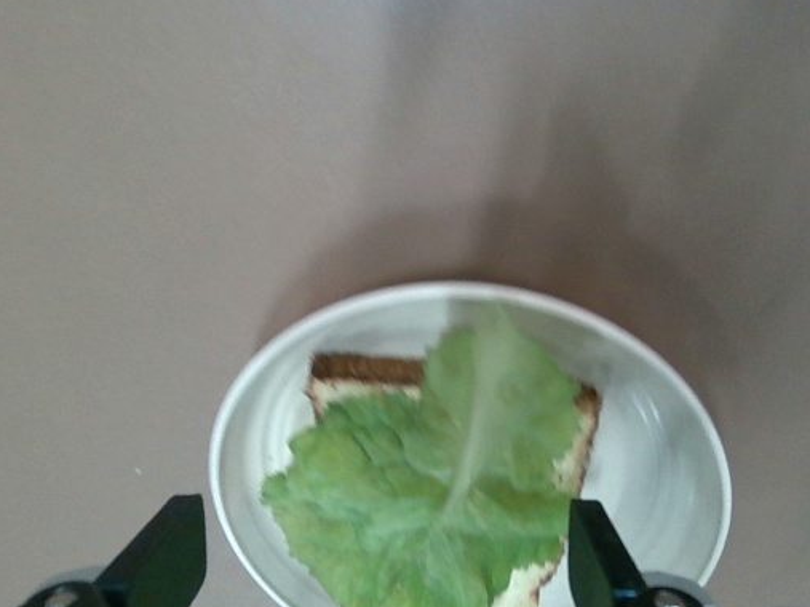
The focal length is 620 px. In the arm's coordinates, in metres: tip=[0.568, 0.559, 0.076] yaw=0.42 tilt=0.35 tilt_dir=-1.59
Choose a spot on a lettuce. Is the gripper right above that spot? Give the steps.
Lettuce: at (409, 503)
Where the gripper would land: (424, 398)
Offset right in the image ≈ -0.003 m
Offset up in the image ≈ -0.028 m
Image right, in the arm's axes = (cos(yaw), sin(yaw)) = (cos(0.42), sin(0.42)) = (0.913, 0.408)
Image up, in the arm's axes = (-sin(yaw), cos(yaw)) = (-0.408, 0.913)
Move = offset right × image right + offset up × image up = -0.003 × (0.913, 0.408) + (-0.028) × (-0.408, 0.913) = (0.009, -0.027) m
Target = tip + move = (0.568, 0.559) + (0.009, -0.027) = (0.577, 0.532) m
Length of the move = √(0.009² + (-0.027)²) = 0.028 m
Lined up (within 0.02 m)? 0.028 ≥ 0.02, so no
